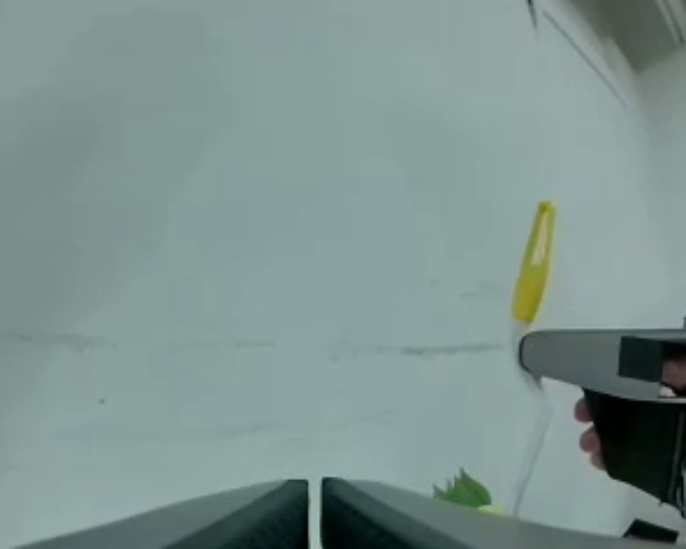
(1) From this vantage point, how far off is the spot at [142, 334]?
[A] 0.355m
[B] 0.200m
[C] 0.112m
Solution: A
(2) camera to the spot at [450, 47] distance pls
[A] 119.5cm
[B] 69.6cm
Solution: B
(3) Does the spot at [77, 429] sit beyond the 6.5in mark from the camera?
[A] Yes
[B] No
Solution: A
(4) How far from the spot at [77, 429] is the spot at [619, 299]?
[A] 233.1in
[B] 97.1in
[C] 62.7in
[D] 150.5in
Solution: C
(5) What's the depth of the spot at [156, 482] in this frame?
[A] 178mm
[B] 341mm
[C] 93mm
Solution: B
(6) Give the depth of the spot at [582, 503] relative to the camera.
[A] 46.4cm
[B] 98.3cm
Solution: B
